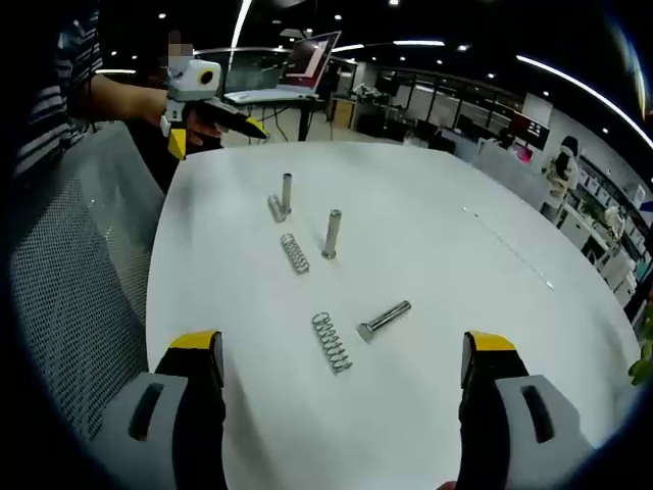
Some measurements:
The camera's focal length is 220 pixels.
Tell me which of the spot at (159,324) and the spot at (434,213) is more distant from the lens. spot at (434,213)
what is distance of the spot at (386,96) to the camera
(in metres) Round it. Just the number. 4.31
Work out how far the spot at (335,307) is from the camera's viewpoint. (in metres) Round it. Just the number. 0.20
please estimate depth for the spot at (443,132)
(in metres) Round it. Just the number. 4.03
Q: distance between the spot at (386,96) and the spot at (205,203) (metres)? Round it. Just the number. 5.51
What depth does the camera see the spot at (212,366) at (metres)? Round it. Just the number. 0.07
